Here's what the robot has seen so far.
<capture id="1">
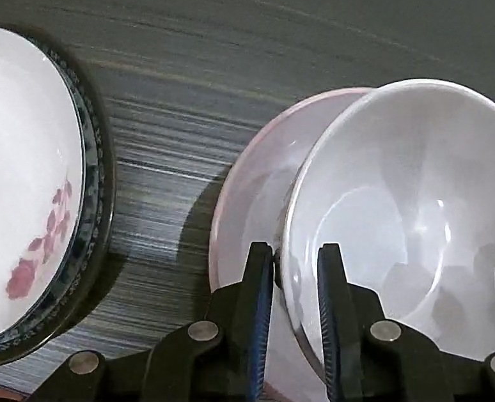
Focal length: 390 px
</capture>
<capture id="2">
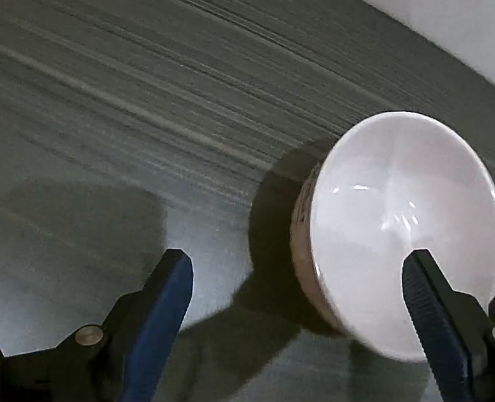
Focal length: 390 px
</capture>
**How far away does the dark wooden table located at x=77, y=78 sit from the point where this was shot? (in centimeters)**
20.5 cm

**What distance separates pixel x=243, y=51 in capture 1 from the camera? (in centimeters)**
24.7 cm

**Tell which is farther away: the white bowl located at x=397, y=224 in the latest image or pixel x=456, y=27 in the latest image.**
Pixel x=456, y=27 in the latest image

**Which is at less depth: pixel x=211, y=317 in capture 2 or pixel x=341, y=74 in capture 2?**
Pixel x=211, y=317 in capture 2

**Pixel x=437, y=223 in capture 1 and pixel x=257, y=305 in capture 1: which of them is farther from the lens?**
Pixel x=437, y=223 in capture 1

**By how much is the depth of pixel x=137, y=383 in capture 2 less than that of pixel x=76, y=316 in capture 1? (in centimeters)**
12.9 cm

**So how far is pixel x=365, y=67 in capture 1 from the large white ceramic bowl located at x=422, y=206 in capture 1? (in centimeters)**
13.7 cm

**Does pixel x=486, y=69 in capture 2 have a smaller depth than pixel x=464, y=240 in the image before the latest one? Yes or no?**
No

